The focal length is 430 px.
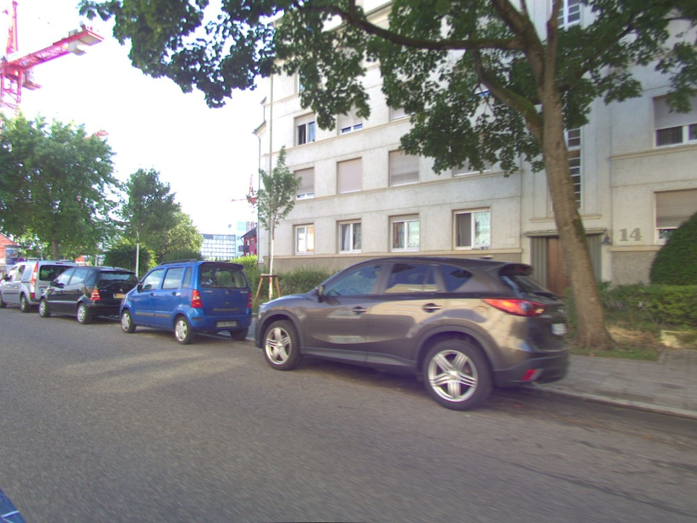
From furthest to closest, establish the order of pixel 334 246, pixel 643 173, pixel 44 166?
1. pixel 44 166
2. pixel 334 246
3. pixel 643 173

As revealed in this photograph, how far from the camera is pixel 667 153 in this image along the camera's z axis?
48.5 ft

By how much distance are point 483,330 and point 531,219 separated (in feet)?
45.2

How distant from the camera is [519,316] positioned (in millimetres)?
4455

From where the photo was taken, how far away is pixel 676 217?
14.4 metres

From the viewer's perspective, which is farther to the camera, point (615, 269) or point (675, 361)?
point (615, 269)

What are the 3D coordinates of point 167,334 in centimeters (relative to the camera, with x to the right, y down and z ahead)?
(-368, 145, 861)

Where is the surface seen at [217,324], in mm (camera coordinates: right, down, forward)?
(-2641, 1239, 8576)

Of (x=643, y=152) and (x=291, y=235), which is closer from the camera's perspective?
(x=643, y=152)

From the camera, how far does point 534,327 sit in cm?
448

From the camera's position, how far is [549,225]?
16534 millimetres

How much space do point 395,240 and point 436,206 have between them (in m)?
2.85

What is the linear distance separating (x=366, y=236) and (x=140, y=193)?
1045 cm

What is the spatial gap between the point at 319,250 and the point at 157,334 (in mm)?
14602

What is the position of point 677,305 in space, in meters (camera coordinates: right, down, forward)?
(6.16, 0.80, 8.61)

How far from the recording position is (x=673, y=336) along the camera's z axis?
9.06m

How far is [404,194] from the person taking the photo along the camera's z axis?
20097 mm

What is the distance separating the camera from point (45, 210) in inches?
945

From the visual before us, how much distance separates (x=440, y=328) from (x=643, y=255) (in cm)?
1302

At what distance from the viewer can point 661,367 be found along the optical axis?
25.0ft

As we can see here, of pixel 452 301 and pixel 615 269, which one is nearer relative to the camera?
pixel 452 301

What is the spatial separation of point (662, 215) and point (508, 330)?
44.0 ft

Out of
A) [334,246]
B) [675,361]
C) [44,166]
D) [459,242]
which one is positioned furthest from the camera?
[44,166]
